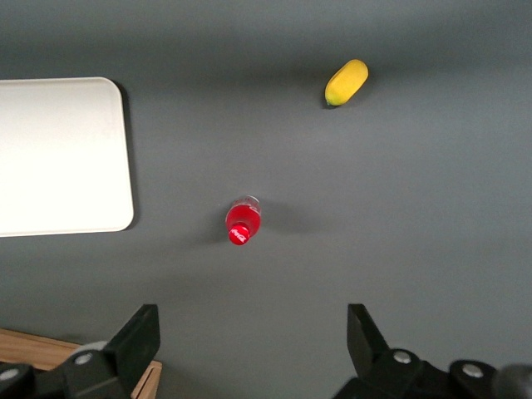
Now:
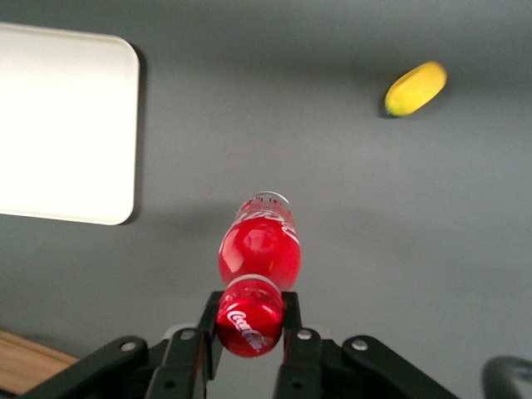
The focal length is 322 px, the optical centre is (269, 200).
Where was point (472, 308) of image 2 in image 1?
[428, 254]
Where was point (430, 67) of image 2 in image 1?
[354, 63]
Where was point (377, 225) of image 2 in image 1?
[337, 197]
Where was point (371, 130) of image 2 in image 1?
[318, 120]
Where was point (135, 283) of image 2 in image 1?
[145, 277]
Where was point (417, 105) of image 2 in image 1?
[350, 94]
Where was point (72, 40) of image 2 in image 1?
[64, 85]
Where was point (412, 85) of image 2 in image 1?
[342, 79]
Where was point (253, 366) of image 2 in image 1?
[255, 333]
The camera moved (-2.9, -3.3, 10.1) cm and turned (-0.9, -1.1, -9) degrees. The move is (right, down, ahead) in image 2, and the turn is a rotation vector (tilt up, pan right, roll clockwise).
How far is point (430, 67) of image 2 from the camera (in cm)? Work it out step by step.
In image 1: (354, 63)
Lens distortion: small
Without the rotation = (354, 63) rotated by (0.9, 1.1, 9) degrees = (382, 72)
Shift in x = 382 - 430 = -48 px
Pixels from centre = 382 - 269 = 113 px
Depth = (focal length * move right - pixels from centre * move ahead) / shift = (322 * (-2.9) - 113 * 10.1) / (-48) = (-933.8 - 1141.3) / (-48) = -2075.1 / (-48) = 43.2 cm
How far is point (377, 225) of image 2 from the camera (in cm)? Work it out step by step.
In image 1: (337, 197)
Lens distortion: small
Without the rotation = (337, 197) rotated by (0.9, 1.1, 9) degrees = (343, 203)
Shift in x = 343 - 377 = -34 px
Pixels from centre = 343 - 269 = 74 px
Depth = (focal length * move right - pixels from centre * move ahead) / shift = (322 * (-2.9) - 74 * 10.1) / (-34) = (-933.8 - 747.4) / (-34) = -1681.2 / (-34) = 49.4 cm
